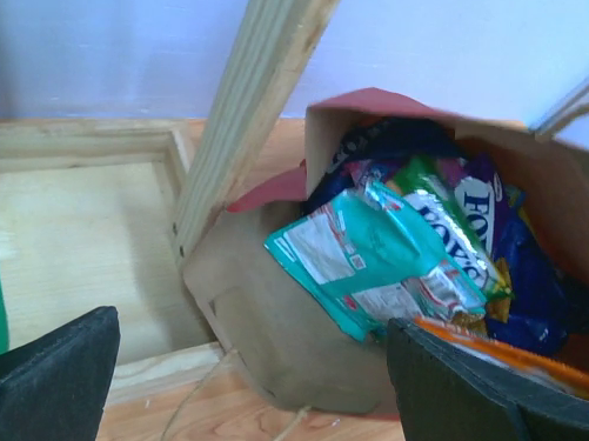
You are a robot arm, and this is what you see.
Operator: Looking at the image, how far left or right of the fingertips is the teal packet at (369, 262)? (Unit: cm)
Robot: right by 8.9
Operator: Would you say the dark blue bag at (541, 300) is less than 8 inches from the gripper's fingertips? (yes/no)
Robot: No
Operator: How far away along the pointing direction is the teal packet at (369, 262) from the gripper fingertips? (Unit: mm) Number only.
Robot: 154
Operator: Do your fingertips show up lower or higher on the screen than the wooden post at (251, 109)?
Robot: Lower
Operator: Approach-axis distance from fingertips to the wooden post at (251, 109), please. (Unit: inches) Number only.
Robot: 5.8
